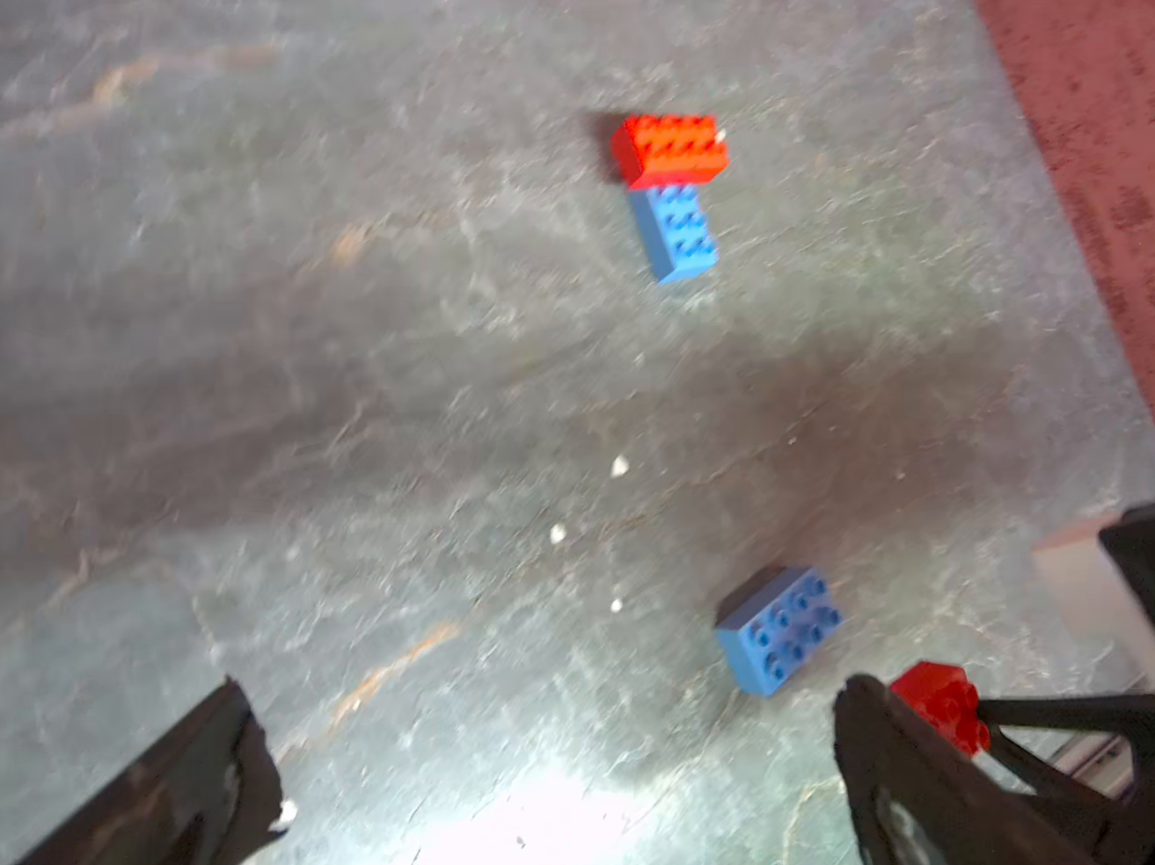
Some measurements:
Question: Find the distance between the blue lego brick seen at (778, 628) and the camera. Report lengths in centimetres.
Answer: About 29.5cm.

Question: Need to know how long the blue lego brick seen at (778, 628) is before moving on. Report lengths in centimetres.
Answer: About 6.4cm.

